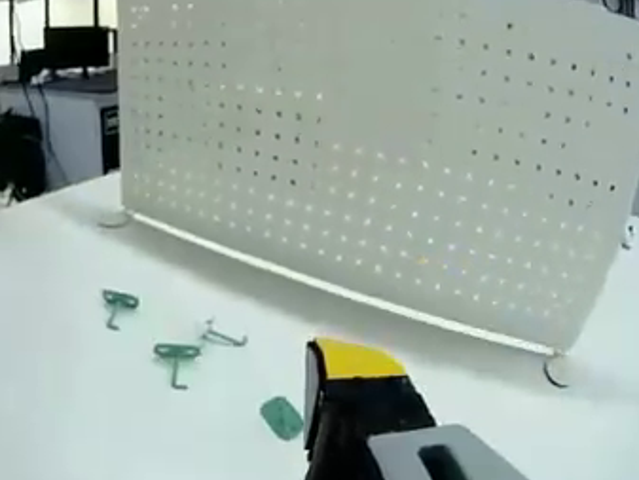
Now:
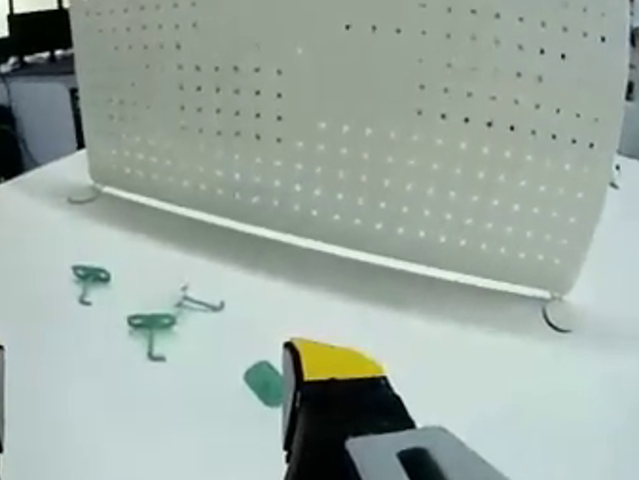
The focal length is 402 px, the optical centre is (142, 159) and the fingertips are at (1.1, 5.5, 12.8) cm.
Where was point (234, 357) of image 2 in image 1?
[252, 391]
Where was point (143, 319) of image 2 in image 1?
[168, 348]
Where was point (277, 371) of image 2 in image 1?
[294, 403]
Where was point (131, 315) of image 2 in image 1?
[158, 344]
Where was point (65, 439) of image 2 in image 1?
[86, 458]
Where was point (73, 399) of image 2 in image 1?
[95, 420]
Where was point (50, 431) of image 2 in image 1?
[71, 449]
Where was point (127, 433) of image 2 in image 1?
[147, 457]
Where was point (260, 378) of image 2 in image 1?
[276, 413]
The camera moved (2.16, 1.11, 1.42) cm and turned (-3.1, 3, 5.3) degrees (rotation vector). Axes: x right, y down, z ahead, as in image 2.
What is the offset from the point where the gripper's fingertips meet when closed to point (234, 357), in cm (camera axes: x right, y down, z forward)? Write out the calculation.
Match in image 1: (252, 391)
Lens distortion: too large to triangulate
Depth ~ 30.6 cm
Right of the camera ~ 7.8 cm
Down from the camera ~ 16.8 cm
From the fingertips = (right, down, depth) - fingertips = (7.8, 16.8, 30.6) - (1.1, 5.5, 12.8) = (6.7, 11.3, 17.8) cm
If I closed now, would that point be between the fingertips? no
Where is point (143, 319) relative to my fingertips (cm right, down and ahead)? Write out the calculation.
Match in image 1: (168, 348)
Lens distortion: too large to triangulate
Depth ~ 34.6 cm
Right of the camera ~ 0.1 cm
Down from the camera ~ 14.6 cm
From the fingertips = (right, down, depth) - fingertips = (0.1, 14.6, 34.6) - (1.1, 5.5, 12.8) = (-1.0, 9.1, 21.8) cm
If I closed now, would that point be between the fingertips? no
